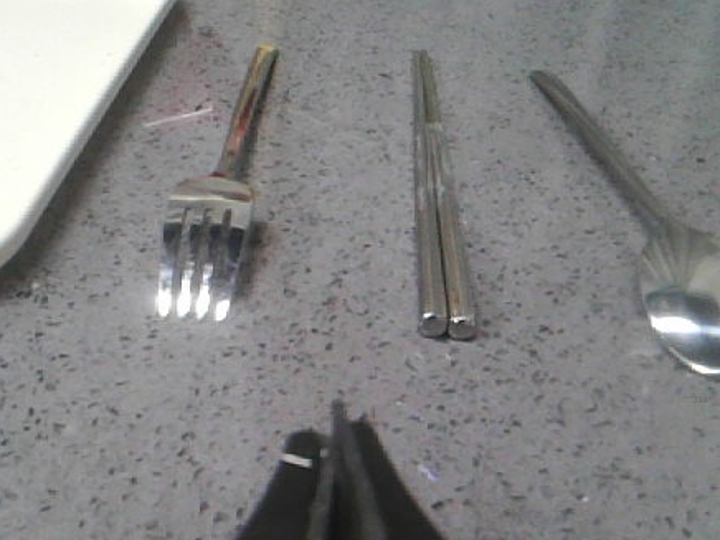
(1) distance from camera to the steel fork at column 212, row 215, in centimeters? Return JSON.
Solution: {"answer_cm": 22.1}
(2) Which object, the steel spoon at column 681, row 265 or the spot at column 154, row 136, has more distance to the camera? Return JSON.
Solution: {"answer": "spot at column 154, row 136"}
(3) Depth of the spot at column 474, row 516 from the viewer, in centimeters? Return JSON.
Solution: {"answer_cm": 16.5}
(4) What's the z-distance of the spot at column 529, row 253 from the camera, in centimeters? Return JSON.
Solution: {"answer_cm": 24.2}
